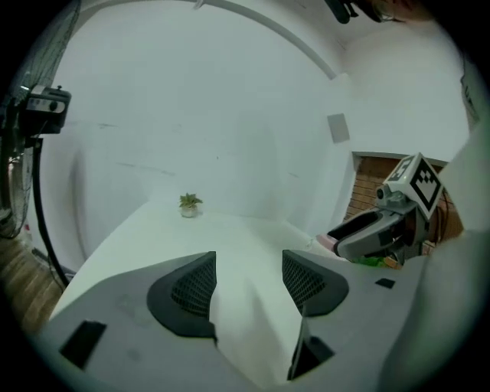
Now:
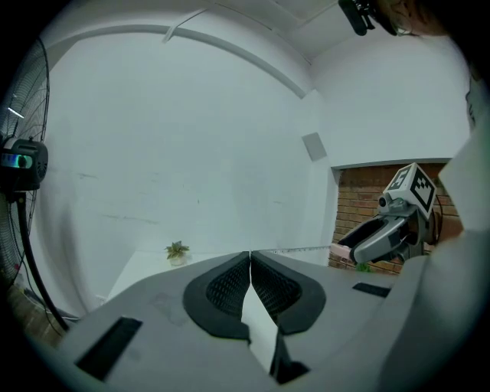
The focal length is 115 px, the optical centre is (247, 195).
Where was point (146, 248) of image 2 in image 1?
[158, 198]
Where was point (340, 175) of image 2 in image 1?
[359, 162]
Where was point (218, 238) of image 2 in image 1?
[231, 198]
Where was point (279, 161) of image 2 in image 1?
[301, 134]
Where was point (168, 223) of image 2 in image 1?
[184, 176]
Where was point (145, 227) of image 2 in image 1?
[160, 177]
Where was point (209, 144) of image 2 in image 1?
[234, 104]
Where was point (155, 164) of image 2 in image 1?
[179, 116]
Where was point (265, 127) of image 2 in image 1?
[291, 98]
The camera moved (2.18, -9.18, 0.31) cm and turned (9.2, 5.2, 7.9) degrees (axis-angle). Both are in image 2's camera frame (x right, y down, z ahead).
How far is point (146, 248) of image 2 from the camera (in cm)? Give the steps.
In image 1: (158, 198)
Lens distortion: too large to triangulate
Depth ≈ 37.3 cm
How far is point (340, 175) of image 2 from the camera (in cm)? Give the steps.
In image 1: (359, 162)
Lens distortion: too large to triangulate
Depth ≈ 83.2 cm
